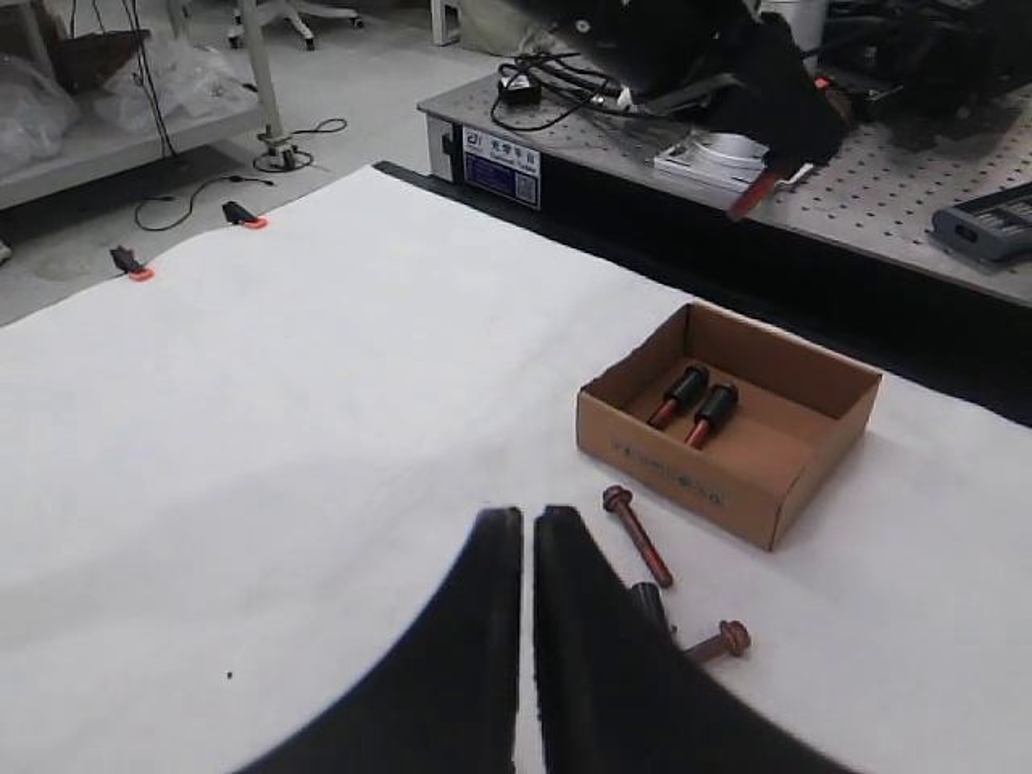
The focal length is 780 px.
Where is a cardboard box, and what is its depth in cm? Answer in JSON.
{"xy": [803, 395], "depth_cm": 56.9}
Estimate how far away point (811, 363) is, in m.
0.554
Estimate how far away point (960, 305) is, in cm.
61.0
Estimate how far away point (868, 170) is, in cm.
75.4
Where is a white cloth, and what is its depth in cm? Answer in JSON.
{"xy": [260, 439], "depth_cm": 56.9}
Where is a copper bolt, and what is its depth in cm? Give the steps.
Location: (615, 499)
Endpoints: (611, 488), (660, 586)
Size in pixels = √((660 − 611)² + (586 − 488)²) = 110 px
Actual size ≈ 6.8 cm
Distance = focal length × actual size ÷ size in pixels = 780 × 6.8 ÷ 110 = 48.2 cm
